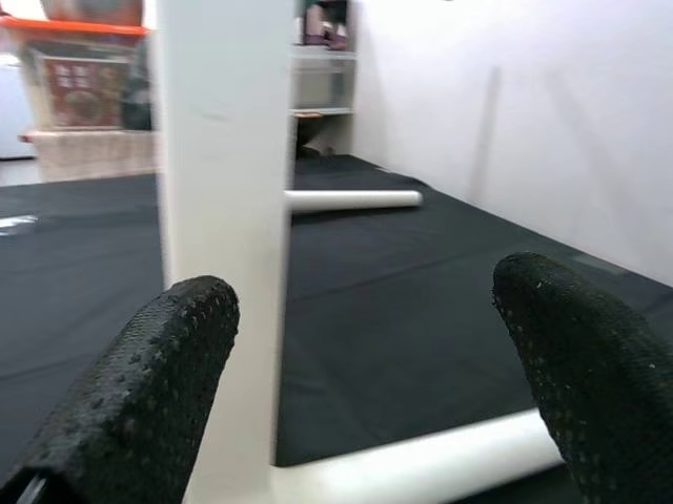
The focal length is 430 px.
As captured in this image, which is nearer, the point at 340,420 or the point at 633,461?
the point at 633,461

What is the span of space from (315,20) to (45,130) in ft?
2.58

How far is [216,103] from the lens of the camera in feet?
0.49

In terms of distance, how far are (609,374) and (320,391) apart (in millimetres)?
285

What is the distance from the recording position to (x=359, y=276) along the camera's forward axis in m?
0.50

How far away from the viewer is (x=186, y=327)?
7.5cm

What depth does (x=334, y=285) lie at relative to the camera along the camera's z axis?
0.48 m

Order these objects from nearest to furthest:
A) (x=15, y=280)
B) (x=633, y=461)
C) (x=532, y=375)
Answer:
1. (x=633, y=461)
2. (x=532, y=375)
3. (x=15, y=280)

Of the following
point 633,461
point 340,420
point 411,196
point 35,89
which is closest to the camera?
point 633,461

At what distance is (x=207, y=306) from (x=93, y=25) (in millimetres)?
1373

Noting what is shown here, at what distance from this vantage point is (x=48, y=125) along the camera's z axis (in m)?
1.16

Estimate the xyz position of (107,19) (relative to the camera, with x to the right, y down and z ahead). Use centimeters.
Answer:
(-62.5, -61.9, 114.7)

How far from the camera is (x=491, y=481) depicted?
10.04 inches

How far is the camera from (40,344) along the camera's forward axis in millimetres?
355

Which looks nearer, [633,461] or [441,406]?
[633,461]

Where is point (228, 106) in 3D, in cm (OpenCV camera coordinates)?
(-4.0, -5.1, 15.2)

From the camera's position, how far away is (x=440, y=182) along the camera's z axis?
2.811 feet

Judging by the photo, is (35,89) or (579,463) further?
(35,89)

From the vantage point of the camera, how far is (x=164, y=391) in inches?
2.54

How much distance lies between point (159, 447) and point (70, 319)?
0.39 m

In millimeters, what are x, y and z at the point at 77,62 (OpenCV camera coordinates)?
(-705, -502, 1145)

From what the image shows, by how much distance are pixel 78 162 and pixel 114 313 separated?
1029 millimetres

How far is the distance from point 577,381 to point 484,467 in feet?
0.72
